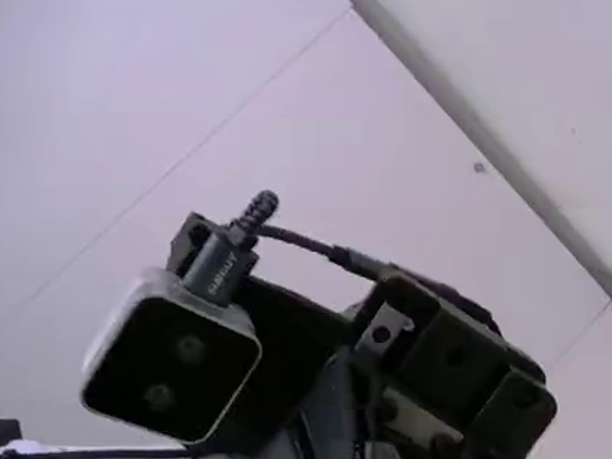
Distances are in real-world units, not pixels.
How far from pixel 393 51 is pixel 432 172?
187mm

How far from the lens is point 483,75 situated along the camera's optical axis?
30.83 inches

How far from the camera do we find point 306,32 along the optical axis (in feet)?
2.803

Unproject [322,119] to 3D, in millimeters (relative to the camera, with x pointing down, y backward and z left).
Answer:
(-156, -852, -25)

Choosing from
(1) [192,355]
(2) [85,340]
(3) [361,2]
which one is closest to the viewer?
(1) [192,355]

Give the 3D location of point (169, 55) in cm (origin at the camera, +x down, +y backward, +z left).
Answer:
(-23.8, -84.2, 18.7)

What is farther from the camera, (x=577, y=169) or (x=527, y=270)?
(x=527, y=270)

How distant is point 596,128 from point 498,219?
0.239 metres

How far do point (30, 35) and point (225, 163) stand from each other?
30.6 centimetres

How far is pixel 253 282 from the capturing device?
0.636 ft

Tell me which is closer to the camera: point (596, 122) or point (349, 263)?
point (349, 263)

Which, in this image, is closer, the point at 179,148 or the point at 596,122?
the point at 596,122

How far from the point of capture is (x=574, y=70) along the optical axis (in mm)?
617

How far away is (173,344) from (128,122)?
2.348 ft

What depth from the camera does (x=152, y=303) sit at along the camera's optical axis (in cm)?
16.9

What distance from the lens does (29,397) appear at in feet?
2.665

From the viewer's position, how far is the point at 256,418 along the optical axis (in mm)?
205

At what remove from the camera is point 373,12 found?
878 mm

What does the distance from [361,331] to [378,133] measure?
0.694 meters

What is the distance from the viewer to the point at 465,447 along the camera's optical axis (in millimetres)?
164

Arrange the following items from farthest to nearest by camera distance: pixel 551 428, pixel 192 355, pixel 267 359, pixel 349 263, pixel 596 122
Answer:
pixel 551 428
pixel 596 122
pixel 349 263
pixel 267 359
pixel 192 355

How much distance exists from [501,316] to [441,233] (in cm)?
15.6

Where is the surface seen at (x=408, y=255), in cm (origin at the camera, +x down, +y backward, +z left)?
(3.9, -85.0, -15.2)
